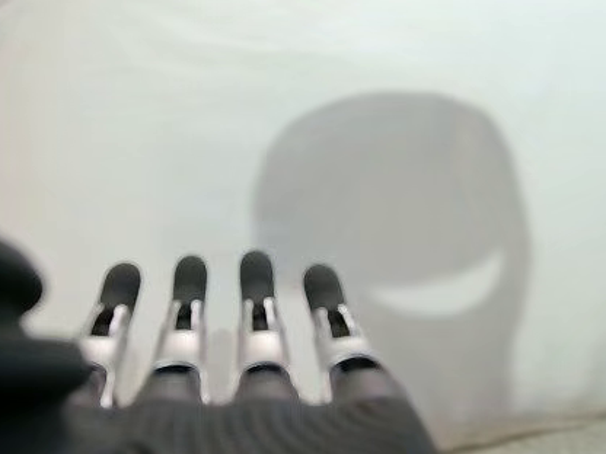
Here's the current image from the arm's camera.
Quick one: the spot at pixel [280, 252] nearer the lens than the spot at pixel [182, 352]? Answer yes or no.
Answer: No.
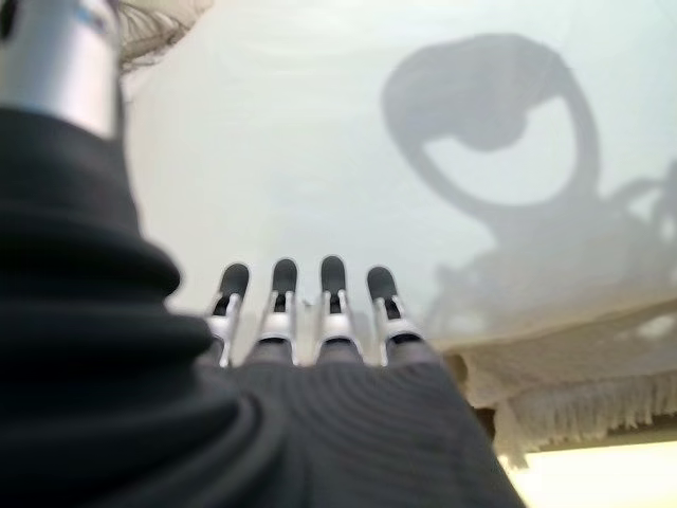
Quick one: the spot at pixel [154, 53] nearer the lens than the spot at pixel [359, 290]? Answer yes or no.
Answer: No.
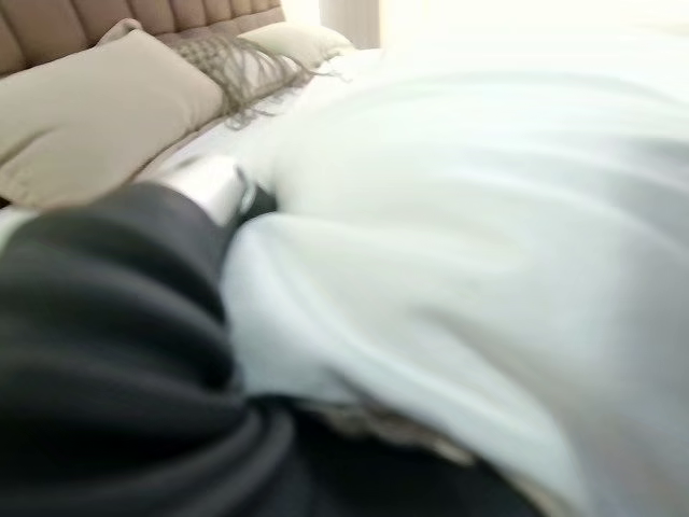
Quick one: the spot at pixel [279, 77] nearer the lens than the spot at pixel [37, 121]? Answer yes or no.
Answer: No.
